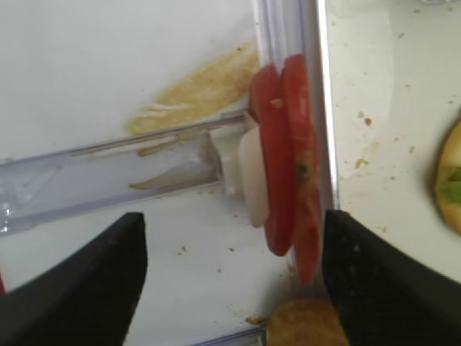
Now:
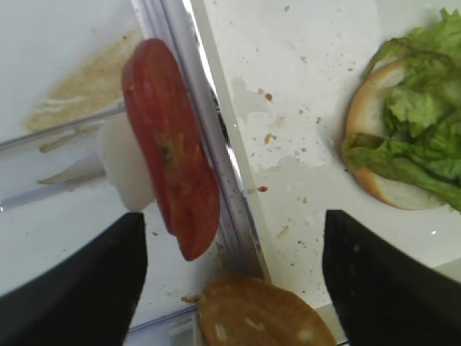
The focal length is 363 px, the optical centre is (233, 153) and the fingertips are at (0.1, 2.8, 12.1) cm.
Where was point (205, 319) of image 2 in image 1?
[274, 343]
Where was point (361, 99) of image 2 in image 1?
out of view
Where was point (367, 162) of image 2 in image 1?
out of view
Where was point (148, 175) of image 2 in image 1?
[268, 191]
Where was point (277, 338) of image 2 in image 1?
out of view
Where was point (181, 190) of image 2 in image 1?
[308, 210]
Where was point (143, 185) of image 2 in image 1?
[262, 200]
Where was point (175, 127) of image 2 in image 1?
[313, 145]
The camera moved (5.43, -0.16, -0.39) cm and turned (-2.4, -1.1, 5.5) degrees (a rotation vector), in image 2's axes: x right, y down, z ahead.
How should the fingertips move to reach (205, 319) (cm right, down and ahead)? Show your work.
In image 1: (274, 343)
Lens distortion: small
With the camera's turn undone = (274, 343) rotated by (2.4, 1.1, -5.5) degrees = (297, 320)
Disparity in x = 297 − 205 = 92 px
Pixels from centre = 297 − 233 = 64 px
Depth = (focal length × move right − pixels from centre × move ahead) ÷ disparity = (363 × 5.43 − 64 × (-0.39)) ÷ 92 = (1971.09 − (-24.96)) ÷ 92 = 1996.05 ÷ 92 = 21.7 cm
Right of the camera = (x − centre x) × depth ÷ focal length = (205 − 233) × 21.7 ÷ 363 = -1.7 cm
Down from the camera = (y − centre y) × depth ÷ focal length = (319 − 153) × 21.7 ÷ 363 = 9.9 cm
From the fingertips = (right, down, depth) − fingertips = (-1.7, 9.9, 21.7) − (0.1, 2.8, 12.1) = (-1.8, 7.1, 9.6) cm
If I closed now, would that point be between the fingertips? no
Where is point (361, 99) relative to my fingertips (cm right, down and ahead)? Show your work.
In image 1: out of view, so can't triangulate
Depth by eye ≈ 19.4 cm
Right of the camera = (x − centre x) × depth ÷ focal length = (361 − 233) × 19.4 ÷ 363 = 6.8 cm
Down from the camera = (y − centre y) × depth ÷ focal length = (99 − 153) × 19.4 ÷ 363 = -2.9 cm
From the fingertips = (right, down, depth) − fingertips = (6.8, -2.9, 19.4) − (0.1, 2.8, 12.1) = (6.7, -5.7, 7.3) cm
If I closed now, would that point be between the fingertips? no
